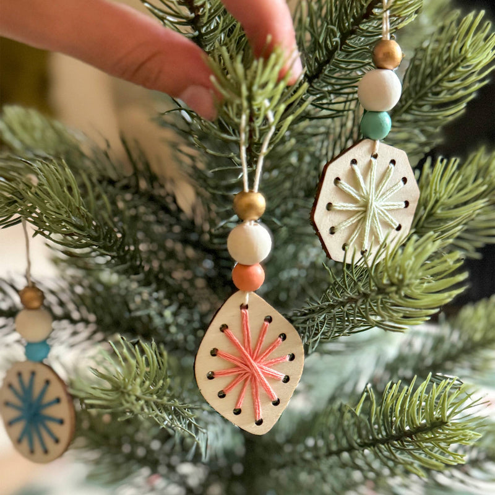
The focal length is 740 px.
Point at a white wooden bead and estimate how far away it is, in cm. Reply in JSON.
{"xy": [379, 90], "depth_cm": 25.7}
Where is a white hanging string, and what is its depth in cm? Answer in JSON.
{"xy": [259, 161], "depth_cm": 23.4}
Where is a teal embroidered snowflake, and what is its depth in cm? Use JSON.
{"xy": [33, 413], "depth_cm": 30.9}
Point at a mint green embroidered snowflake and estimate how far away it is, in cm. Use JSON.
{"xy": [370, 205], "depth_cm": 25.9}
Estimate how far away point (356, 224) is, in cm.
25.9
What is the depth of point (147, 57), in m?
0.24
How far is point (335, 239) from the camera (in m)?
0.26
